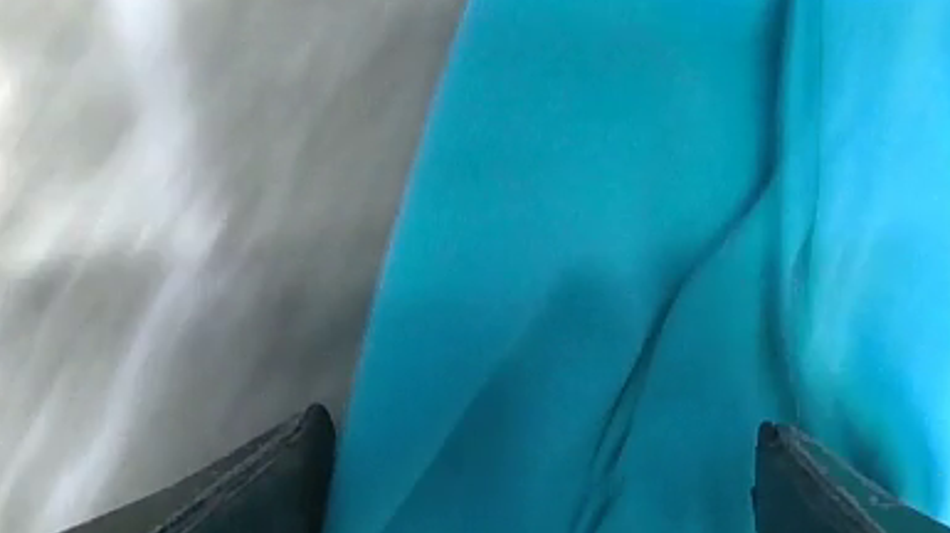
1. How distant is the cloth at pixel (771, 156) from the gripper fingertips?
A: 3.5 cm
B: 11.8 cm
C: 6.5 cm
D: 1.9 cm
C: 6.5 cm
